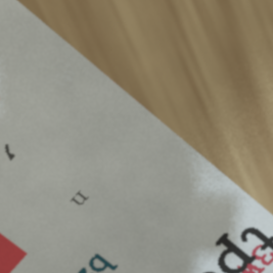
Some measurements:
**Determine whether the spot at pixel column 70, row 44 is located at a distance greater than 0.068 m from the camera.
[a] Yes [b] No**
[a] Yes

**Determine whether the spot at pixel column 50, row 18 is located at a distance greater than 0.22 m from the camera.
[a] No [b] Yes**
[a] No

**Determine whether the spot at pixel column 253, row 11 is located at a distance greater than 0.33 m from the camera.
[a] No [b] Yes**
[a] No

